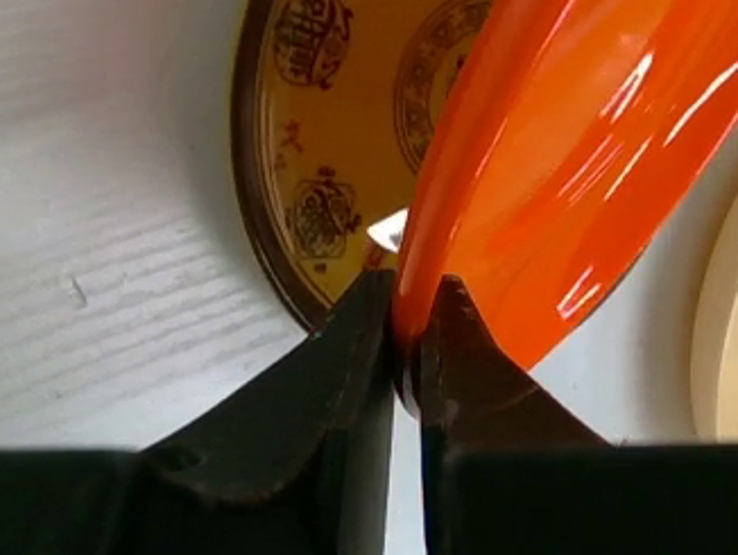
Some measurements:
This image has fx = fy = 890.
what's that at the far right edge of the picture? it's part of a cream-coloured object with a curved rim, mostly cut off by the edge.
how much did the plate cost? i can't tell what it cost from a photo.
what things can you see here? there's a shiny orange object held in dark gripper jaws, a patterned yellow-brown plate, part of a cream-coloured object and a pale wood-grain surface.
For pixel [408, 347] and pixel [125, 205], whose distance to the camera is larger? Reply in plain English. pixel [125, 205]
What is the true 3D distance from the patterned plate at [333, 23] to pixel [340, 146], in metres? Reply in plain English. 0.028 m or so.
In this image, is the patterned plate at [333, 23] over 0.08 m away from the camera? yes
